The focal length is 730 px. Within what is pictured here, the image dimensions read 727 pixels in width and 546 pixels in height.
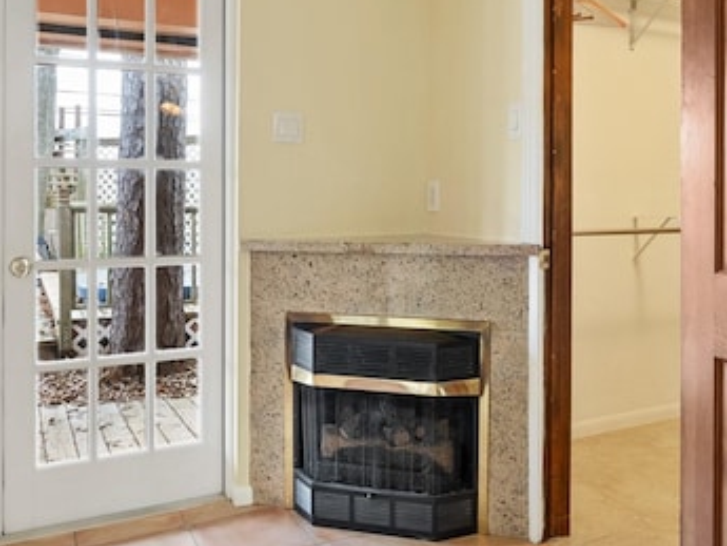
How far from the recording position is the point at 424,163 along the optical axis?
3222mm

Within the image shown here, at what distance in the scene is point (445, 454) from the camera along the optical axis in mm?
2672

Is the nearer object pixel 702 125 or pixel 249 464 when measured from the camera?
pixel 702 125

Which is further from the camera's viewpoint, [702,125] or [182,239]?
[182,239]

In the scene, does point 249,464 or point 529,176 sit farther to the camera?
point 249,464

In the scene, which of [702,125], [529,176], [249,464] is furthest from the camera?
[249,464]

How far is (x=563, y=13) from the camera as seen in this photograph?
246 cm

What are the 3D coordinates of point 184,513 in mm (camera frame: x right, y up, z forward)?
(-670, -901, 2928)

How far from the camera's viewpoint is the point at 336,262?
2.80 metres

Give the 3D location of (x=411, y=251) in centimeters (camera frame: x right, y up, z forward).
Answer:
(18, 8, 267)

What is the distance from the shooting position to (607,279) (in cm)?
367

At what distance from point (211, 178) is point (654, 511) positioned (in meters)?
2.15

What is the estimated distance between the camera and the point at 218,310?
9.78 feet

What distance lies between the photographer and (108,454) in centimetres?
289

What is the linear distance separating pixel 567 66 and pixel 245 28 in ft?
4.09

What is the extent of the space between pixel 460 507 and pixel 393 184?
133cm

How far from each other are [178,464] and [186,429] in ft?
0.44

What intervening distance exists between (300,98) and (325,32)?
11.7 inches

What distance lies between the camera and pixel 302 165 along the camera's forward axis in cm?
298

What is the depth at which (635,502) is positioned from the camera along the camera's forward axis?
2.93 metres

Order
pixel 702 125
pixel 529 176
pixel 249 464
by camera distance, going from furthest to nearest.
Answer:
pixel 249 464, pixel 529 176, pixel 702 125

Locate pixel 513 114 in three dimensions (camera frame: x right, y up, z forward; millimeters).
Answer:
(552, 583, 2624)

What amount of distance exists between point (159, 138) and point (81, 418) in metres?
1.08
